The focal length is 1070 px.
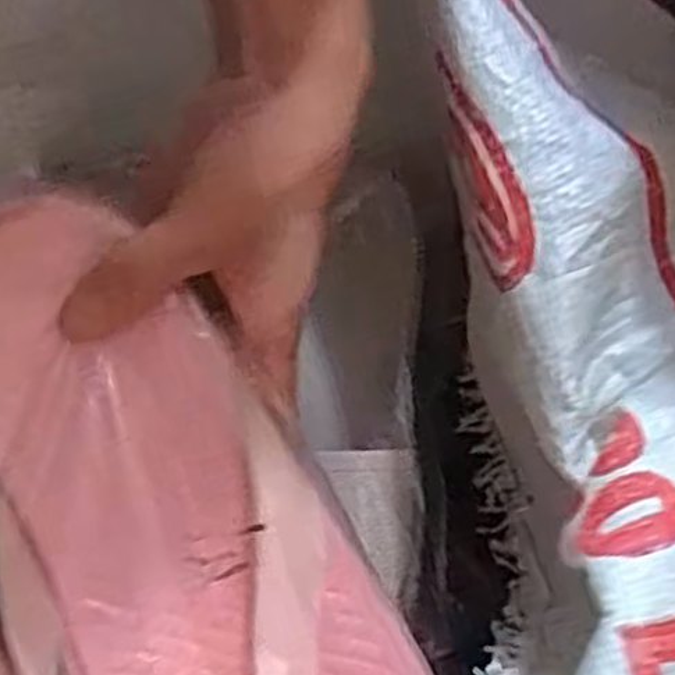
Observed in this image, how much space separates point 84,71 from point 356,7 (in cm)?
17.7

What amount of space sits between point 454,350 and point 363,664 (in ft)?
0.582

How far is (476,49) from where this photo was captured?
0.352 meters

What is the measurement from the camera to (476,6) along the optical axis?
356 mm

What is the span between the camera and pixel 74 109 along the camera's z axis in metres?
0.488

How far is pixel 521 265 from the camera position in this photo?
0.339 m

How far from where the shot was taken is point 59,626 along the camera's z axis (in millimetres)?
308

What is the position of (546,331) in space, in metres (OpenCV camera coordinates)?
(0.065, -0.001, 0.334)

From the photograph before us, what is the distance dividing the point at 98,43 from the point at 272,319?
0.205 m

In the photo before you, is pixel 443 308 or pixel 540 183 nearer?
pixel 540 183

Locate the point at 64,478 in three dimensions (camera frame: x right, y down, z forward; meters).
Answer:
(-0.079, 0.041, 0.310)

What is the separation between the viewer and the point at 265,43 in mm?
348

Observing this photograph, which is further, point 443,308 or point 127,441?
point 443,308

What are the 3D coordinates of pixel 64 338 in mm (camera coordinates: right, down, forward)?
(-81, 1, 319)

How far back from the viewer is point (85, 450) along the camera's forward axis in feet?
1.028

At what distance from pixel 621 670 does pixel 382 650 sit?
9.1 cm

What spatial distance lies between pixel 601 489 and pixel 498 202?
0.098 metres

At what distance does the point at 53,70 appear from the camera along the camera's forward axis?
480 millimetres

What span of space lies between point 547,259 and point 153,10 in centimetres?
23.5

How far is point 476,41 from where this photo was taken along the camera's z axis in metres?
0.352

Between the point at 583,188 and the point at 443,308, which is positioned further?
the point at 443,308
